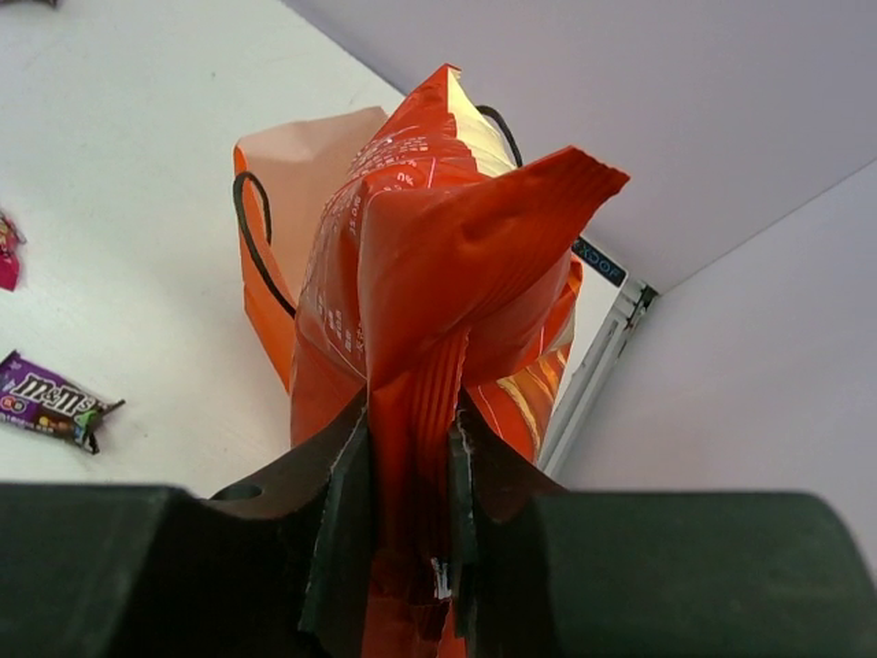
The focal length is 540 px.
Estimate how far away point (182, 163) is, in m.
0.614
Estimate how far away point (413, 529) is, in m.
0.116
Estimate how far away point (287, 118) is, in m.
0.681
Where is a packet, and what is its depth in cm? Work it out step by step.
Position in the image: (41, 400)
Endpoints: (39, 431), (64, 378)
Span in pixels = √((64 - 39)² + (431 - 378)²) = 59 px
Real span ≈ 5.0 cm
Depth = focal length × real span / span in pixels = 540 × 5.0 / 59 = 45.8 cm
